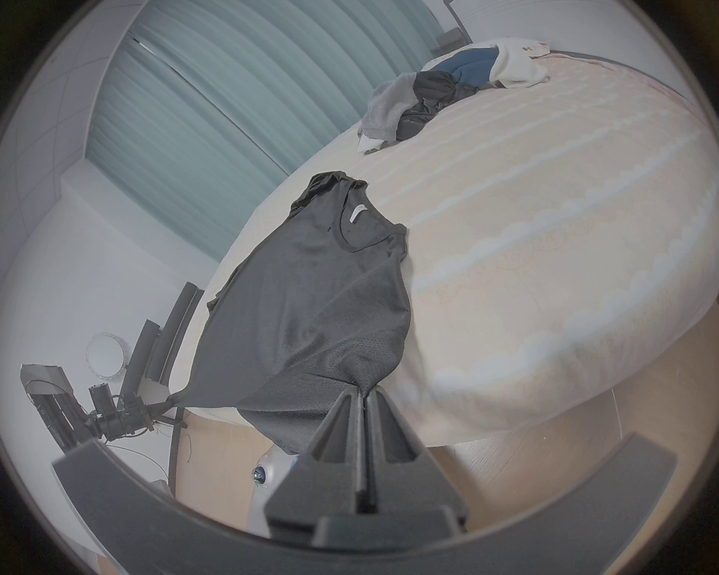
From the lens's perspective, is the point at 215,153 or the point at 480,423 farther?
the point at 215,153

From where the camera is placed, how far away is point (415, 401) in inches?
4.45

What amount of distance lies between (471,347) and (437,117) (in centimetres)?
48.1

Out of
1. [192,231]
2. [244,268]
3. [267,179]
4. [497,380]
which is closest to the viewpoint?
[497,380]

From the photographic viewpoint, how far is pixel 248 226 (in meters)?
1.054

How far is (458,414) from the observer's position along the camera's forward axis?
0.323ft

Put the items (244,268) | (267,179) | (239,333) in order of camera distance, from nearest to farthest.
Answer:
(239,333) < (244,268) < (267,179)

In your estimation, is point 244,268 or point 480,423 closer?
point 480,423

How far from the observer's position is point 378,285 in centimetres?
15.6

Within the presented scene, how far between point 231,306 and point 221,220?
6.848 feet

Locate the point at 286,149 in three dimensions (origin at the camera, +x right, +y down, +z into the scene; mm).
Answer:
(-601, -1138, 1334)

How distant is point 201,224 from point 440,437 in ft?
8.994

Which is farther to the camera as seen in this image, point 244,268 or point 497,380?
point 244,268

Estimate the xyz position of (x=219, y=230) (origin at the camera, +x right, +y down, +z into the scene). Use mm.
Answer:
(-1670, -687, 1955)

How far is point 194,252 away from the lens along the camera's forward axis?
204.1cm

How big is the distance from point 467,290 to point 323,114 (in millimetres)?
1686

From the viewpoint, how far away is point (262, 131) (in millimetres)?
1195

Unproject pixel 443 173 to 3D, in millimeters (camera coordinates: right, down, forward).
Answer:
(106, -143, 210)

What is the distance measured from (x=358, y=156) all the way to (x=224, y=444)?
5.209 feet

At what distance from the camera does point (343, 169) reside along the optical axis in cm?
46.4

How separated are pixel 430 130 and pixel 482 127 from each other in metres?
0.125

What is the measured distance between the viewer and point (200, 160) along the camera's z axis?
1.283 meters

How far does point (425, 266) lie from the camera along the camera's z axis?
0.156 meters
